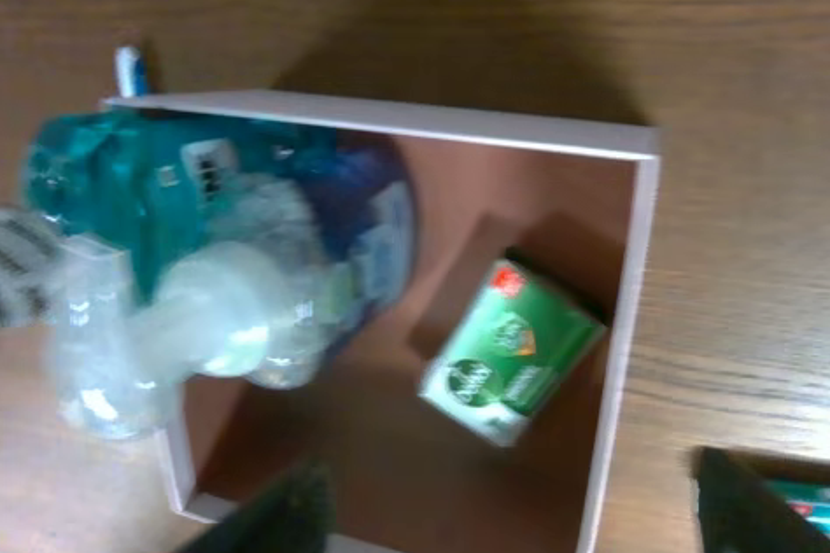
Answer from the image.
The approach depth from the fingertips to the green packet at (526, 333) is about 15.5 centimeters.
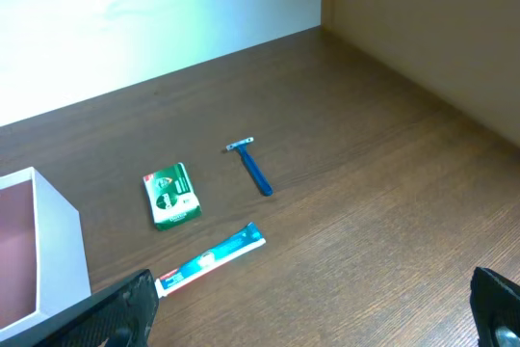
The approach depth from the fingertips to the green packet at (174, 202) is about 27.7 centimeters.
